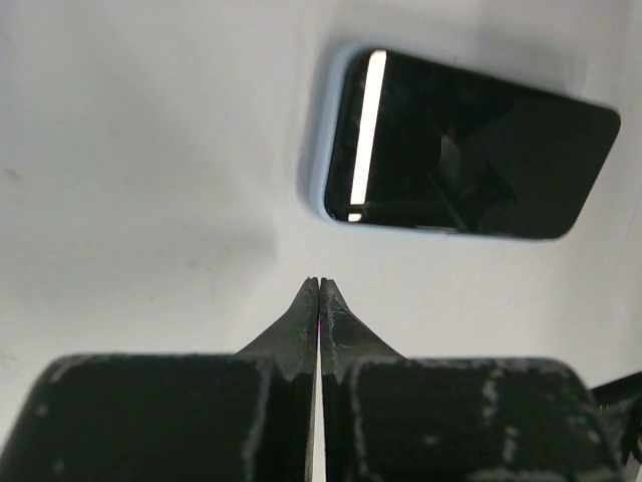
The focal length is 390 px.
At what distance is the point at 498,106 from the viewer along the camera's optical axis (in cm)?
17.3

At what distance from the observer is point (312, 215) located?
175mm

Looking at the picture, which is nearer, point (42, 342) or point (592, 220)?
point (42, 342)

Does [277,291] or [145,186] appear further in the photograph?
[277,291]

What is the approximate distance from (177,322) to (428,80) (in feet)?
0.477

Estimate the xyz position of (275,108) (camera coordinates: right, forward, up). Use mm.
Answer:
(-18, 154, 51)

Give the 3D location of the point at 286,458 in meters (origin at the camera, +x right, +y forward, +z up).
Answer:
(-0.005, 0.056, -0.032)

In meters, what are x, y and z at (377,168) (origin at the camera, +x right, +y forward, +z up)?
(0.023, 0.163, 0.030)

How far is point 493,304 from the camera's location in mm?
236

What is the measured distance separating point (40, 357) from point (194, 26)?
0.138 meters

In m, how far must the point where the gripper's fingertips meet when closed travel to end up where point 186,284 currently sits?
0.057

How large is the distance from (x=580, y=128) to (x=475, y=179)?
0.201 ft

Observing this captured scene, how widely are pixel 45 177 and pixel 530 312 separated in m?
0.267

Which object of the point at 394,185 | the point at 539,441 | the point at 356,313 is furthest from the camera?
the point at 356,313

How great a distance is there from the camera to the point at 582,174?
0.676 ft

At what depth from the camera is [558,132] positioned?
0.188 meters

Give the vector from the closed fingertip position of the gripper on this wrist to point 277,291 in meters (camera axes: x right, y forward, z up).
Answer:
(-0.019, 0.031, -0.006)

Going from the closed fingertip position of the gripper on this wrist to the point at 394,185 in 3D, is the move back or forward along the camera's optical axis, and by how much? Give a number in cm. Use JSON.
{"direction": "forward", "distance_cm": 2.0}

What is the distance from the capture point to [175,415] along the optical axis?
0.031 m

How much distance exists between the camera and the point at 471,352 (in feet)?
0.796

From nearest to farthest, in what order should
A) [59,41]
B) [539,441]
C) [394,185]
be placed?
[539,441], [59,41], [394,185]

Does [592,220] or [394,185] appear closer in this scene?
[394,185]

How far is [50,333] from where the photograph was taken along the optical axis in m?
0.150

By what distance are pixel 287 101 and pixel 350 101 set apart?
2.5 cm

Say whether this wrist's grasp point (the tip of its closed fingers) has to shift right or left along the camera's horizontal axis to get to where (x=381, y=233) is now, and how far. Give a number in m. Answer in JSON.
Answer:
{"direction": "right", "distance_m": 0.031}

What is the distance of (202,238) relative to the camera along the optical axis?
0.160 meters

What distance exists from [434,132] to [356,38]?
1.97 inches
